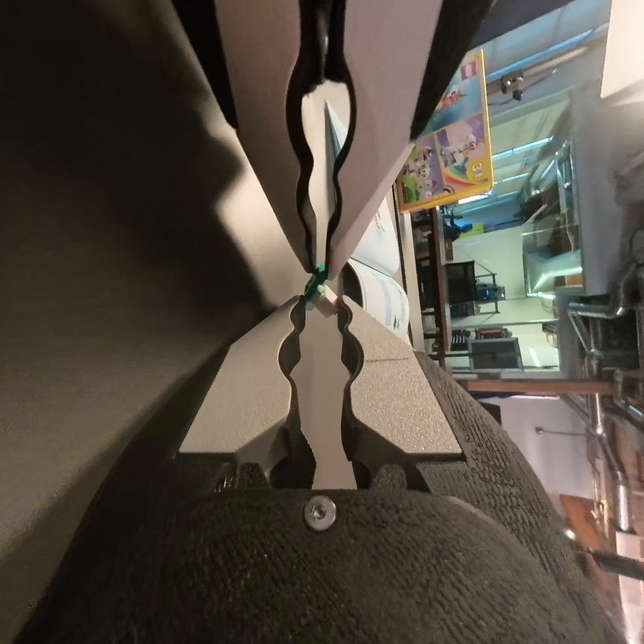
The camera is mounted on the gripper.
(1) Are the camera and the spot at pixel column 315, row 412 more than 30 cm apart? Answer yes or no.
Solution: No.
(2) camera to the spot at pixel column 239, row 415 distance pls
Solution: 7.3 cm.
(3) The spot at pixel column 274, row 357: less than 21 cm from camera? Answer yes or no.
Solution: Yes.
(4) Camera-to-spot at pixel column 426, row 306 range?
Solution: 296.8 cm.
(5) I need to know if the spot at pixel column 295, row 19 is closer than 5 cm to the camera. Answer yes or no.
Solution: No.
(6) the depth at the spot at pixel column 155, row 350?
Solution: 8.5 cm.
